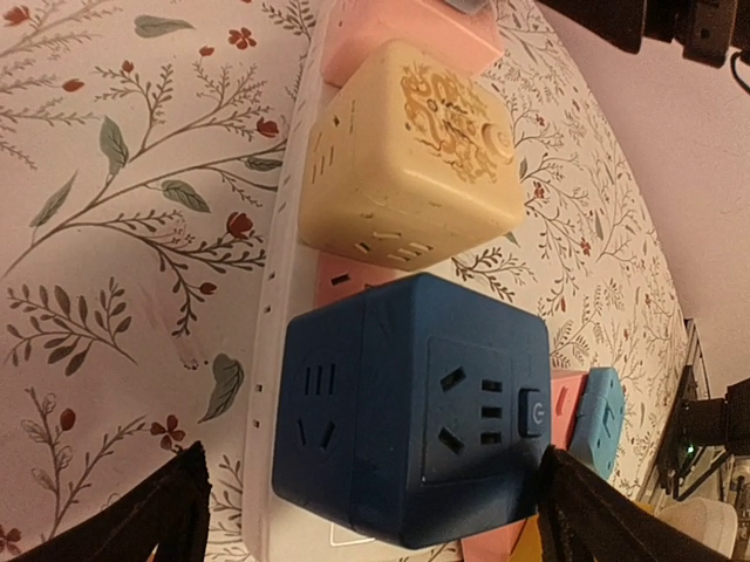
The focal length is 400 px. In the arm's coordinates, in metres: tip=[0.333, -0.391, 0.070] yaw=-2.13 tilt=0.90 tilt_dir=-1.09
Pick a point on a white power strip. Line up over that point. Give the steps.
White power strip: pixel (279, 532)
Where the gripper would land: (372, 477)
Offset right in the picture ≈ -0.013 m
Offset up in the picture ≈ -0.027 m
Picture right, in the arm's axes = (cos(yaw), sin(yaw)) = (cos(-2.13), sin(-2.13)) = (-0.531, -0.848)
Picture up, in the arm's axes = (-sin(yaw), cos(yaw)) = (0.848, -0.531)
Move = offset right × picture right + offset up × picture up = -0.013 × (-0.531, -0.848) + (-0.027) × (0.848, -0.531) = (-0.016, 0.025) m
Goal = tip + move = (0.333, -0.391) + (-0.016, 0.025) = (0.317, -0.366) m
Distance to move = √((-0.016)² + 0.025²) = 0.030 m
Lined up before moving (within 0.02 m)? 0.030 ≥ 0.02, so no
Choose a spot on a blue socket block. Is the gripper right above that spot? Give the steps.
Blue socket block: pixel (413, 424)
Where the gripper would land: (372, 477)
Offset right in the picture ≈ -0.007 m, ignoring height (the point only appears right of the landing spot because of the viewpoint)
Offset up in the picture ≈ 0.015 m
Picture right, in the arm's axes = (cos(yaw), sin(yaw)) = (cos(-2.13), sin(-2.13)) = (-0.531, -0.848)
Picture up, in the arm's axes = (-sin(yaw), cos(yaw)) = (0.848, -0.531)
Move = offset right × picture right + offset up × picture up = -0.007 × (-0.531, -0.848) + 0.015 × (0.848, -0.531) = (0.016, -0.002) m
Goal = tip + move = (0.333, -0.391) + (0.016, -0.002) = (0.349, -0.393) m
Distance to move = √(0.016² + (-0.002)²) = 0.016 m
Lined up (within 0.02 m)? 0.016 < 0.02, so yes
